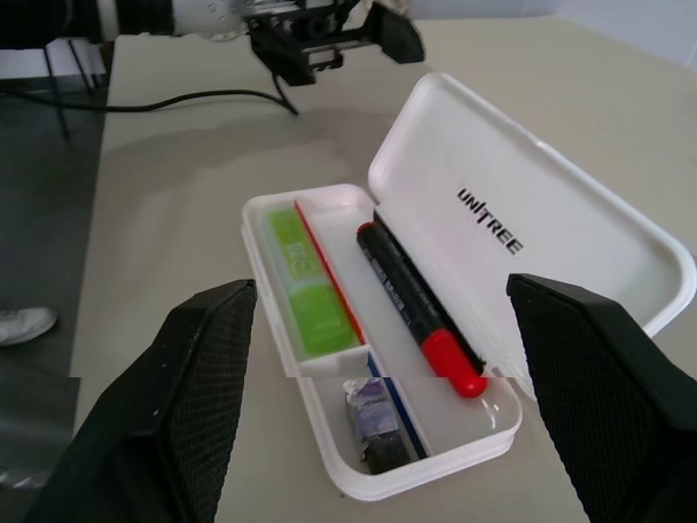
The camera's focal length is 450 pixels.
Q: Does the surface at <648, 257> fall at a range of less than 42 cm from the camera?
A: Yes
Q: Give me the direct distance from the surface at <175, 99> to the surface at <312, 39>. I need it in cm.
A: Approx. 18 cm
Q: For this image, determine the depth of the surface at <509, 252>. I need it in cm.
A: Approx. 23 cm
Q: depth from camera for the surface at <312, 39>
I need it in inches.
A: Approx. 13 in
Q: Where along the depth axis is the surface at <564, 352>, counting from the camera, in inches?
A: Approx. 3 in
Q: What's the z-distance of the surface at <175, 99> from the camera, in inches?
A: Approx. 17 in
